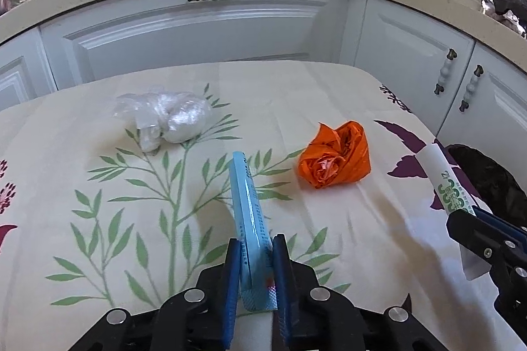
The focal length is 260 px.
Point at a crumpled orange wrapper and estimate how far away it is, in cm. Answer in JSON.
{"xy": [333, 155], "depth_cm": 16.0}
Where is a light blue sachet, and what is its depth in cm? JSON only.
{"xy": [248, 211], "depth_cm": 13.6}
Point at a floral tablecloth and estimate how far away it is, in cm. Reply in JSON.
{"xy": [43, 161], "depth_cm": 18.7}
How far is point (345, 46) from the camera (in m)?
0.68
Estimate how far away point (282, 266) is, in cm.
9.2
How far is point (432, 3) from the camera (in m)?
0.35
